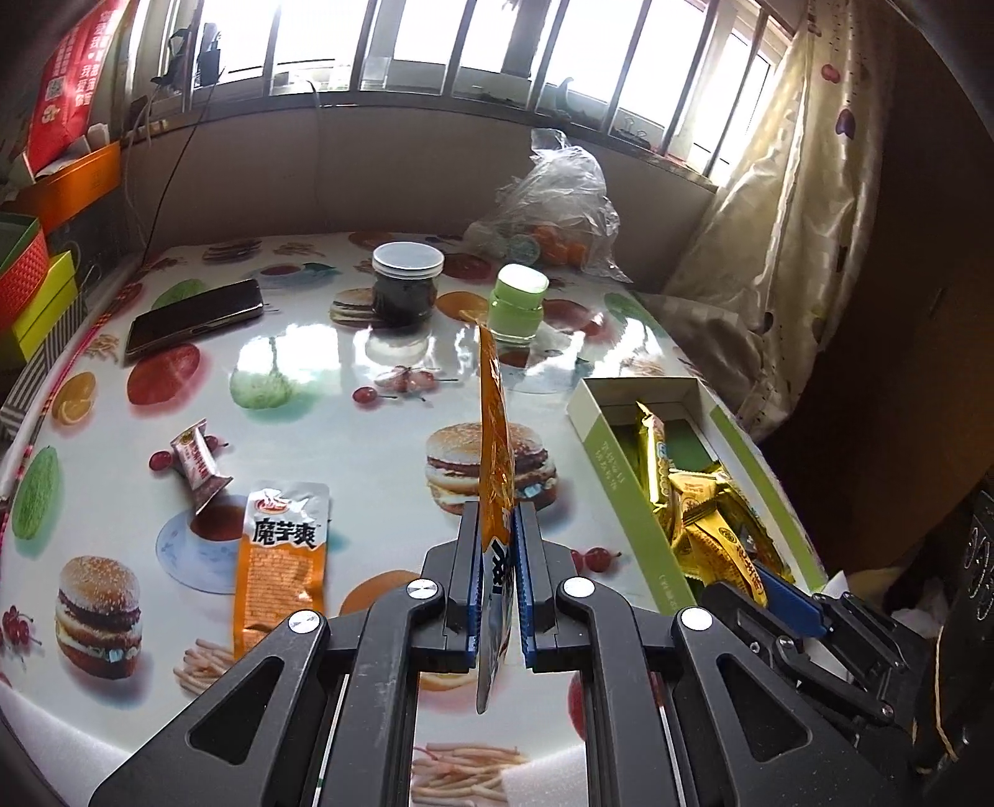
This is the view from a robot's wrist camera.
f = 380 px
**Assuming the orange snack packet near (284,533) and the green jar were identical in real size, which would cover more pixels, the orange snack packet near (284,533) or the green jar?**
the orange snack packet

**If this photo were flipped left to right, would the phone appear to the left or right of the green jar?**
right

**If this photo were rotated 90 degrees clockwise, would the orange snack packet near (284,533) be above or below the green jar?**
above

**If you had to point to where the phone isn't, would you point right or left of centre?**
right

**If I poke the orange snack packet near (284,533) on its right side, will it slide toward the centre of the photo?**
no

